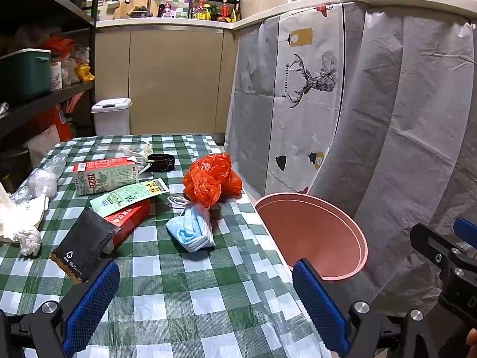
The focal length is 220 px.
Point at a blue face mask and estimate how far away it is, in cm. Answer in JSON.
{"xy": [191, 229], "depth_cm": 27.9}
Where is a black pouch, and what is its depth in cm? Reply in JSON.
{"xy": [75, 255], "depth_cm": 22.8}
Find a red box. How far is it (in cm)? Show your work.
Pixel: (128, 217)
Edges: (114, 213), (132, 231)
Apparent size = √((132 − 114)² + (231 − 213)²) = 25 px
Physical size ≈ 3.5 cm
Depth = focal length × physical size / apparent size = 220 × 3.5 / 25 = 30.8 cm
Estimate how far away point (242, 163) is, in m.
1.116
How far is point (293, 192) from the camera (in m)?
0.721
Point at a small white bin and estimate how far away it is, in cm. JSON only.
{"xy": [112, 112], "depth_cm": 97.0}
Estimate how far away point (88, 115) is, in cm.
112.2
